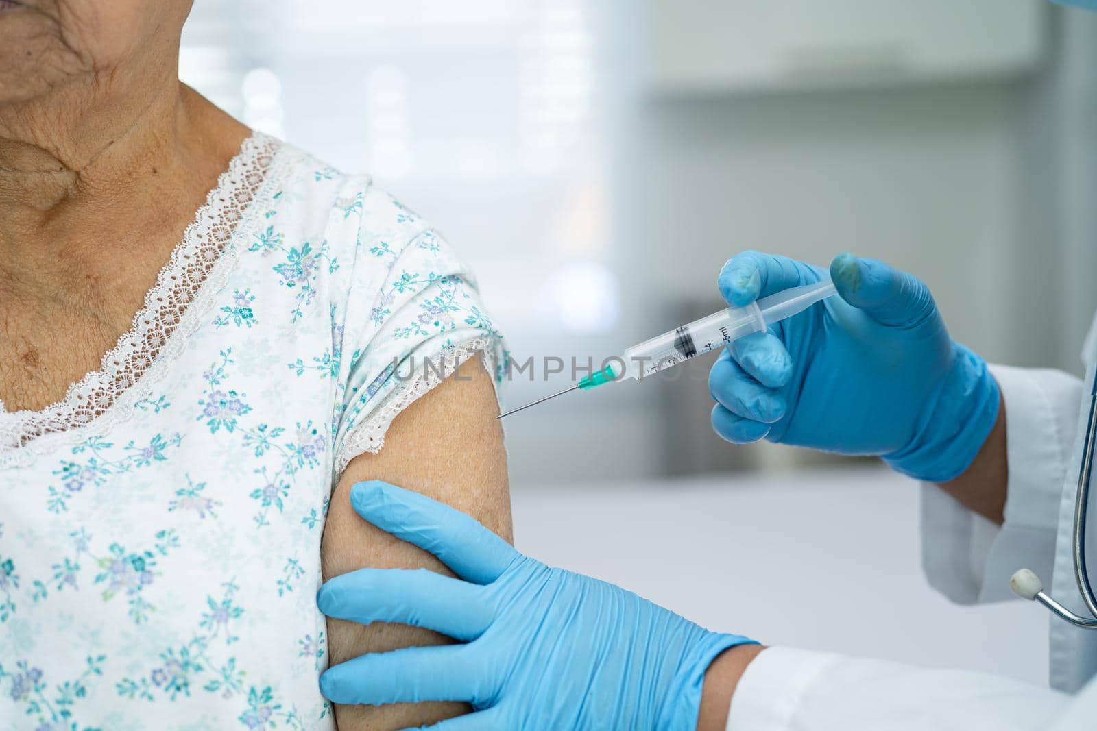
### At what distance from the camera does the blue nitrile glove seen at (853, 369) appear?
around 0.549 meters

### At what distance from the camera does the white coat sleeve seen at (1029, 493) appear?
around 0.582 meters

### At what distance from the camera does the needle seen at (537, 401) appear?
around 0.482 meters

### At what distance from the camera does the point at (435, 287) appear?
around 0.470 meters

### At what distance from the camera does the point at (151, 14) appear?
around 0.440 meters

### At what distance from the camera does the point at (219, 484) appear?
around 0.431 meters

